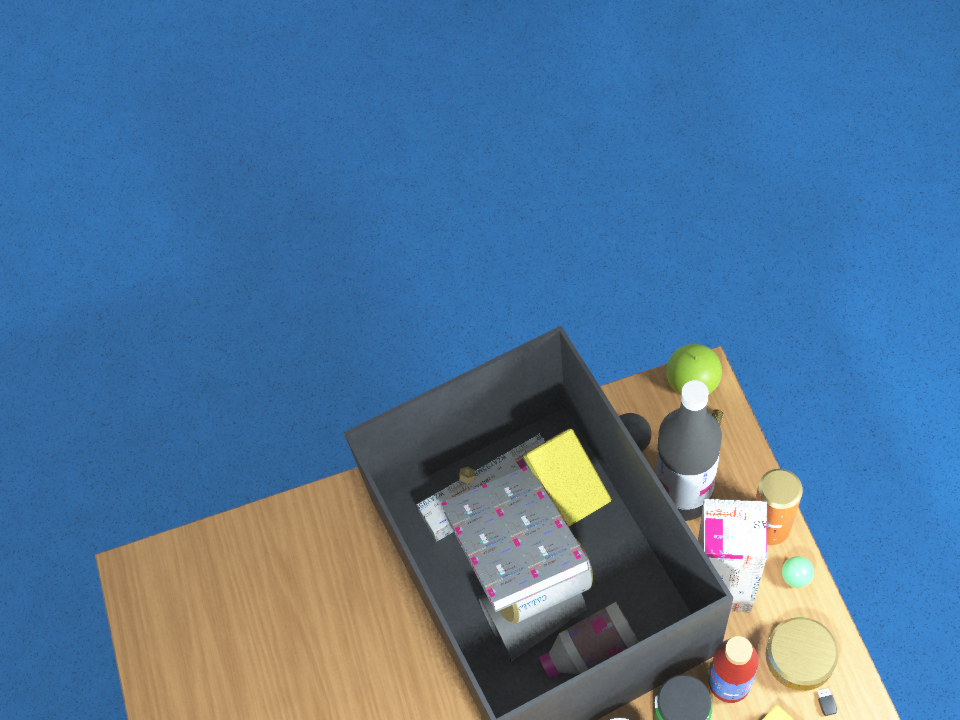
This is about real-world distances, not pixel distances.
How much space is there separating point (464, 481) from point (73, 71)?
2.11 metres

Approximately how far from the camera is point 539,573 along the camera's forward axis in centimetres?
156.9

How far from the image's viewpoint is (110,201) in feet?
10.58

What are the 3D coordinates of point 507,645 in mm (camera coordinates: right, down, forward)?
(33, 347, 1660)

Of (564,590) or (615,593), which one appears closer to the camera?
(564,590)

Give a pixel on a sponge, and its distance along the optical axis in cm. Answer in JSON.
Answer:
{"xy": [567, 476], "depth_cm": 168.0}

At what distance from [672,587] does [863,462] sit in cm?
113.3

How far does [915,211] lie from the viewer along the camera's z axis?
3.02 metres

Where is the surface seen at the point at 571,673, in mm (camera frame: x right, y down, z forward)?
(113, 387, 1686)

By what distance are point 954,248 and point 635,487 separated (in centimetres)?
157.0

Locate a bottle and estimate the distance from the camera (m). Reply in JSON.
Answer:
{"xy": [589, 642], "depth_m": 1.666}

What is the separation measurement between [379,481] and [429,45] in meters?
1.83

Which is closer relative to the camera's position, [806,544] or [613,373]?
[806,544]

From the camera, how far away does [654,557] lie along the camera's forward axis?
1.77 meters

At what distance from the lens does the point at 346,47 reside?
3.39 metres

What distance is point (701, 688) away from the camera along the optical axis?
5.172 ft

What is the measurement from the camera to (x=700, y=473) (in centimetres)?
166.3

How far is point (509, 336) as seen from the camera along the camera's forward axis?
295.9cm

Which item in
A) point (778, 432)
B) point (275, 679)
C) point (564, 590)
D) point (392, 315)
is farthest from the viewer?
point (392, 315)
